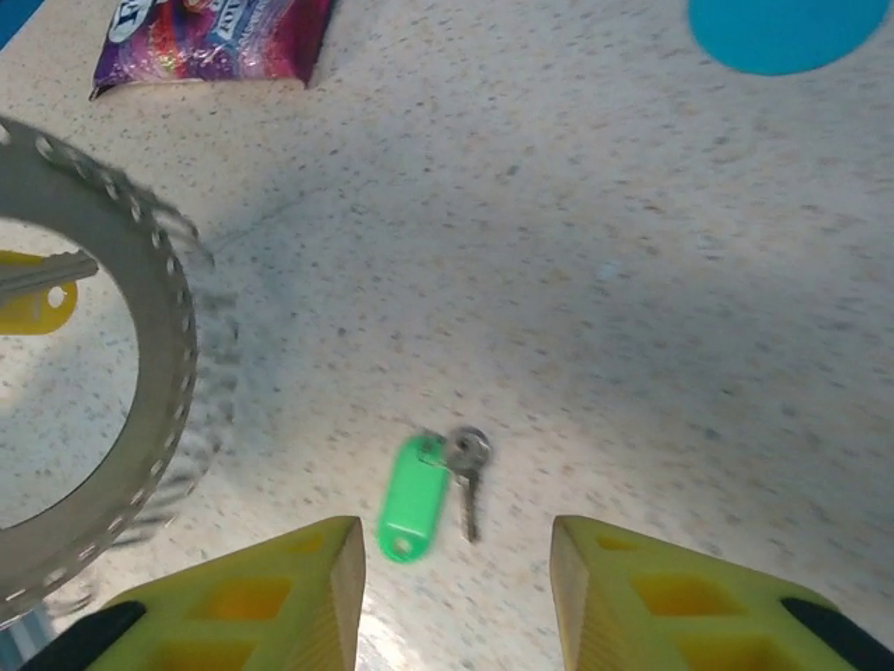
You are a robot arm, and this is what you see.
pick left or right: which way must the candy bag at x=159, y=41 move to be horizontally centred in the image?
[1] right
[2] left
1

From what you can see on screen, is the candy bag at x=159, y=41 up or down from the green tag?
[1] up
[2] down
1

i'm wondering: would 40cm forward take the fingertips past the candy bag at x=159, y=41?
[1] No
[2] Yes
2

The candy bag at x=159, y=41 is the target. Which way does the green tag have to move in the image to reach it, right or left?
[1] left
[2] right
1

